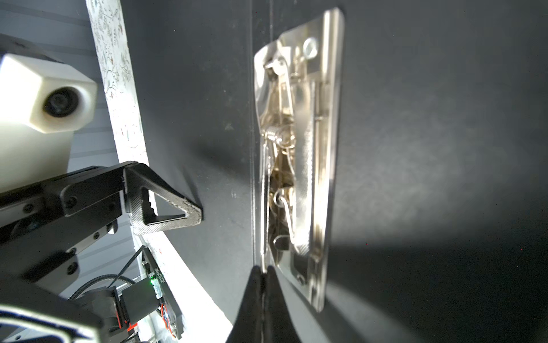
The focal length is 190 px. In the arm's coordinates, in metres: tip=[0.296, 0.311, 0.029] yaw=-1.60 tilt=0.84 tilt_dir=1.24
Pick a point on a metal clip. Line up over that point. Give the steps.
Metal clip: pixel (297, 65)
Spot straight below the gripper: (280, 263)
Offset right in the image ≈ 0.010 m
Offset up in the image ≈ 0.088 m
Image right, in the arm's axes = (cos(yaw), sin(yaw)) = (cos(-1.60), sin(-1.60)) = (-0.029, -1.000)
Image up, in the arm's axes = (-sin(yaw), cos(yaw)) = (1.000, -0.029)
Move = offset right · image right + offset up · image up = 0.010 · (-0.029, -1.000) + 0.088 · (1.000, -0.029) = (0.088, -0.013) m
Goal = tip + move = (0.296, 0.311) + (0.088, -0.013) = (0.384, 0.298) m
Distance to move = √(0.088² + (-0.013)²) = 0.089 m
Lined up to begin with (within 0.02 m)? 0.089 ≥ 0.02, so no
